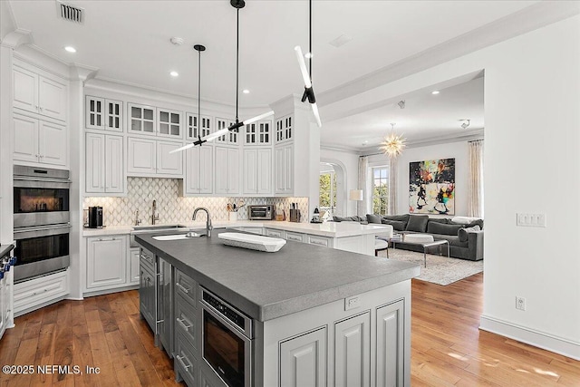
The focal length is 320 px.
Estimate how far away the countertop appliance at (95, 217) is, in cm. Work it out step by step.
Endpoints: (95, 206), (95, 228)
Real size ≈ 30.1 cm
Size in the image = 228 - 206 = 22 px
Depth = focal length * real size / size in the image = 320 * 30.1 / 22 = 437.8 cm
